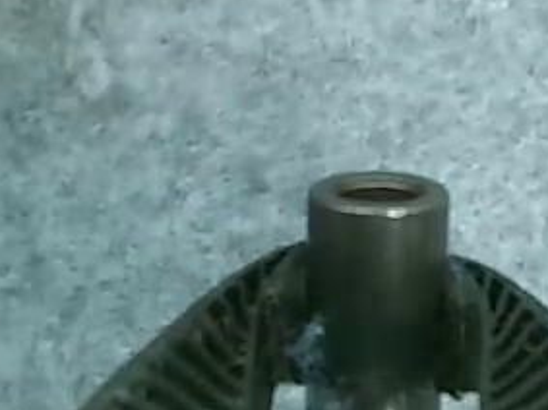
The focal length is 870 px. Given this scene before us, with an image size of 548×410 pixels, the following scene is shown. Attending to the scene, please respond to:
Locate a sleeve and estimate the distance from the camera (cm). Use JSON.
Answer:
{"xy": [378, 246], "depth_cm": 11.0}

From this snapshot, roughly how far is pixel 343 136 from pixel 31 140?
0.058 m

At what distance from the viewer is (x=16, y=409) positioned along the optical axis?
0.173 m

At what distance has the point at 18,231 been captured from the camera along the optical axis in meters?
0.173

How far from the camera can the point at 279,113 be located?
0.162 metres

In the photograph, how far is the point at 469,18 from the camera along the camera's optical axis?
155 mm

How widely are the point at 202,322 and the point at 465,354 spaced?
0.108ft

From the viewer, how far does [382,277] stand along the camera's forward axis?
0.111 m

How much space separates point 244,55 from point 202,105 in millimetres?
12

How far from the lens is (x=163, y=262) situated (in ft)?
0.548

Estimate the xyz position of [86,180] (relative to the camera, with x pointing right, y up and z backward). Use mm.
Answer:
(-34, 5, -170)

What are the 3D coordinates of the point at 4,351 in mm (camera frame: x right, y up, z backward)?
(-48, -26, -173)

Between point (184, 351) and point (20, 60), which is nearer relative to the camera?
point (184, 351)

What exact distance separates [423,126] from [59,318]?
0.075 m

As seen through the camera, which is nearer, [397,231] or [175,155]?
[397,231]

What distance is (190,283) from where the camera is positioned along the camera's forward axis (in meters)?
0.166

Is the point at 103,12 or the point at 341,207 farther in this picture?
the point at 103,12

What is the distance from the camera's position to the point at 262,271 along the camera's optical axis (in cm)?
12.1
